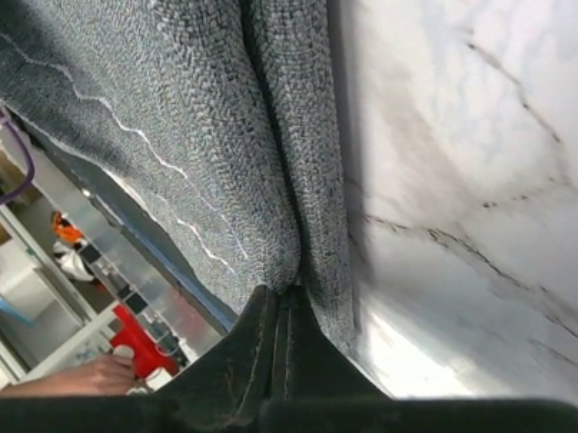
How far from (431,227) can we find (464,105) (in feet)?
0.11

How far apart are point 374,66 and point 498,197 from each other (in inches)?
1.06

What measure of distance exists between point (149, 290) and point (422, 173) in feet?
2.03

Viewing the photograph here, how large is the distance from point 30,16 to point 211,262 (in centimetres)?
10.5

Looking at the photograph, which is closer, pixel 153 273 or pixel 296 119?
pixel 296 119

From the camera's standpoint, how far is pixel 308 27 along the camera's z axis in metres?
0.08

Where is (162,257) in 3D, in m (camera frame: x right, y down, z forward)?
(-0.090, 0.030, 0.402)

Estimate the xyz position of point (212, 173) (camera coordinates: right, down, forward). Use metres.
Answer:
(-0.015, -0.008, 0.110)

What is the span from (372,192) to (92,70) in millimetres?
110

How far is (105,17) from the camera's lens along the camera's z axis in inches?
5.40

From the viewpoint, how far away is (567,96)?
0.06 metres

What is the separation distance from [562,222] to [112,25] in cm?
11.0

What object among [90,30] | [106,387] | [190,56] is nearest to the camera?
[190,56]

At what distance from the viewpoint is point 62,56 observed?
0.19 metres

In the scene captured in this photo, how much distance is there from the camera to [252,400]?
3.01 inches

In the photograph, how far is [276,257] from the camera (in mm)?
128

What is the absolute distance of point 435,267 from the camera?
4.38 inches

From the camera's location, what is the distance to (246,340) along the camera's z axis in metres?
0.10

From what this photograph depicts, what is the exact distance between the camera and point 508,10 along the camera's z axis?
0.06 metres

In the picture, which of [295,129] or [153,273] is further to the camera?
[153,273]

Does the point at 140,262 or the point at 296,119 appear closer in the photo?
the point at 296,119

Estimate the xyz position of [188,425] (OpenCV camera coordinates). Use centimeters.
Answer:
(-0.7, 1.5, 4.1)

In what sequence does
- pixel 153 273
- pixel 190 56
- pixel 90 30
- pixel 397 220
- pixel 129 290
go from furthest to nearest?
pixel 129 290 → pixel 153 273 → pixel 90 30 → pixel 397 220 → pixel 190 56
